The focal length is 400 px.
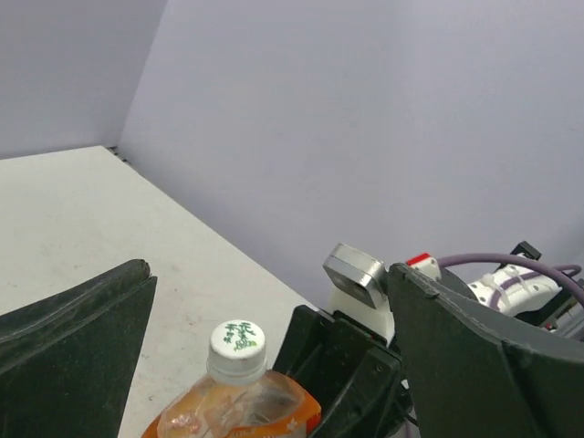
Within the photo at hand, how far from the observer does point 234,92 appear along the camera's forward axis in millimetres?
847

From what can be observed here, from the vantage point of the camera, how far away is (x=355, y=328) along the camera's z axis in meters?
0.297

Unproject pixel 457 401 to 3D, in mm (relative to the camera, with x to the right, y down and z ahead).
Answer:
(37, 41, 89)

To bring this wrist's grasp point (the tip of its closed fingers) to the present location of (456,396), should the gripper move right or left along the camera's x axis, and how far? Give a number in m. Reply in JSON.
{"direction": "right", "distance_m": 0.046}

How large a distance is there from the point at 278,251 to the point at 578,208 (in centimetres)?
58.1

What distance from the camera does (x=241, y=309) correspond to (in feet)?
2.376

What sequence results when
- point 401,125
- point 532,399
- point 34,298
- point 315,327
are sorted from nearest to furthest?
point 532,399 < point 315,327 < point 34,298 < point 401,125

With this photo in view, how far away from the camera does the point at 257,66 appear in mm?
814

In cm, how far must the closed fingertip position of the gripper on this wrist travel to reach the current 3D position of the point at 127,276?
5.0

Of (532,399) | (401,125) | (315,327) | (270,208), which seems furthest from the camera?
(270,208)

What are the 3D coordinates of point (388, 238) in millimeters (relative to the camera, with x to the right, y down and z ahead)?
(198, 41, 819)

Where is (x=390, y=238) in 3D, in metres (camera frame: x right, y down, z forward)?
(0.201, 0.041, 0.817)

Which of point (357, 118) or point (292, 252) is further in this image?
point (292, 252)

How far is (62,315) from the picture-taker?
89mm

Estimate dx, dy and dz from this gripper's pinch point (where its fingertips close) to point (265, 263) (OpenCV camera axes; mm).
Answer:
(-53, 86, 781)

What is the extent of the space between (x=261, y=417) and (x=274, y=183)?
68.1cm

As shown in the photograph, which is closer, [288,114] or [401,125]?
[401,125]

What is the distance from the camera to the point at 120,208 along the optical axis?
0.785 m

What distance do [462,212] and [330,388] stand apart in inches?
22.05

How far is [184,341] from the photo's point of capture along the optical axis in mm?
604

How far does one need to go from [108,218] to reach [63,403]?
0.718 m

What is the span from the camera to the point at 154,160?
966mm

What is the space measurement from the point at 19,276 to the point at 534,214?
85.0cm

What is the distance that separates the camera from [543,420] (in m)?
0.061

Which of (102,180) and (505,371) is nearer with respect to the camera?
(505,371)

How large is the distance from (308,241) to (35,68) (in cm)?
61.3

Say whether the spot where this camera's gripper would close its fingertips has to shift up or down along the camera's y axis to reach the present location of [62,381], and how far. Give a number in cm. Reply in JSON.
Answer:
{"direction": "down", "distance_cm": 1.8}
